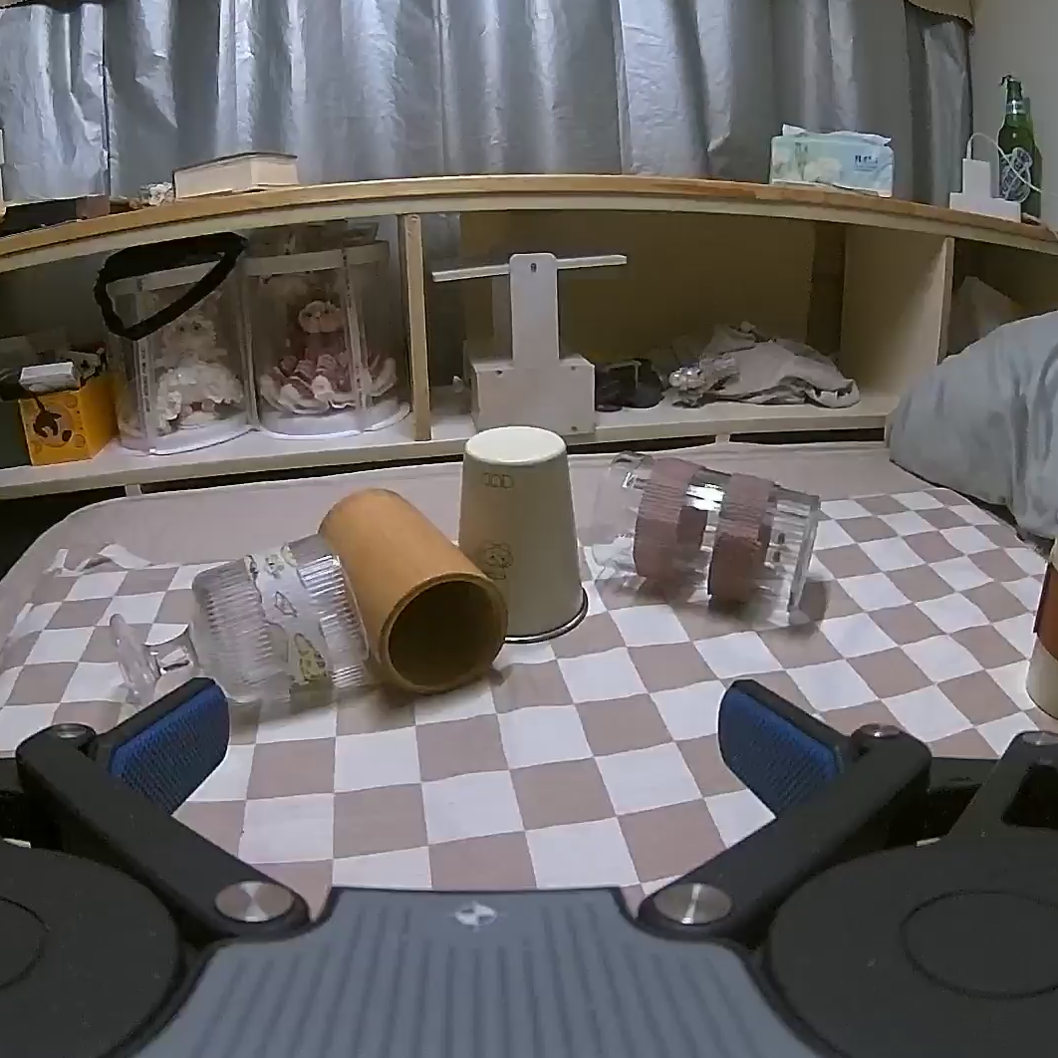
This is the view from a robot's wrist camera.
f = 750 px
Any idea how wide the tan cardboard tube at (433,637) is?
6.1 cm.
